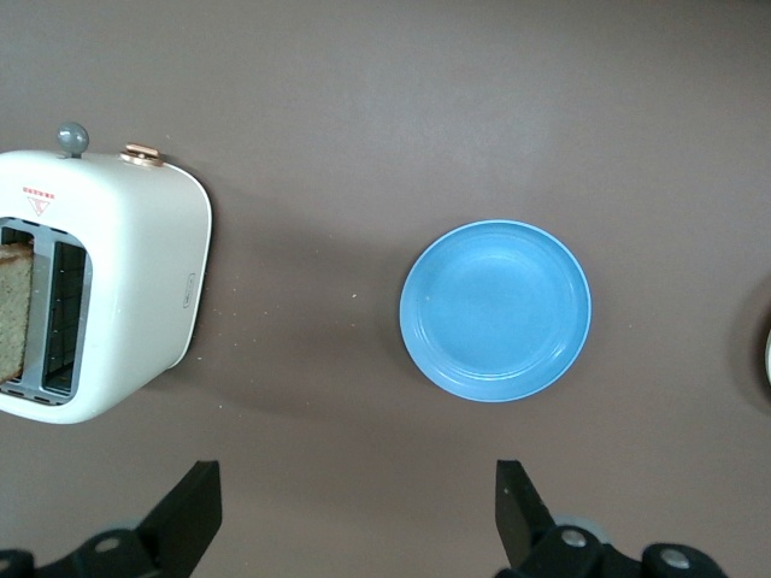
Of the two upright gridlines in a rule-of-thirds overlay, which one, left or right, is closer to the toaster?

left

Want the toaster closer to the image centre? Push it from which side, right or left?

left

